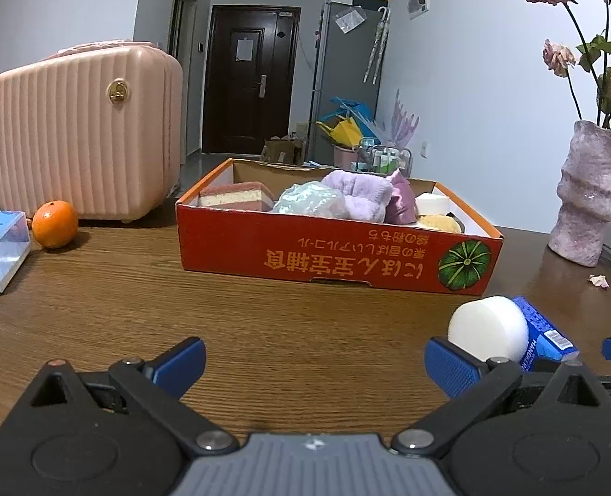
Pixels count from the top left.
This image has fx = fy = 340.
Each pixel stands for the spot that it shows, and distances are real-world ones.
As the crow flies, the spot at column 444, row 249 to the spot at column 487, row 207 is 99 cm.
Between the spot at column 303, row 144 and the spot at column 487, row 207, the greater distance from the camera belongs to the spot at column 303, row 144.
The camera sees the spot at column 305, row 189 at a depth of 33 cm.
From the viewpoint of this photo, the spot at column 59, row 239 is 33 cm away.
From the lens, the spot at column 512, row 115 is about 96 cm away.
The spot at column 444, row 249 is at a depth of 31 cm.
The z-distance from the camera to the spot at column 550, row 260 is 46 cm.
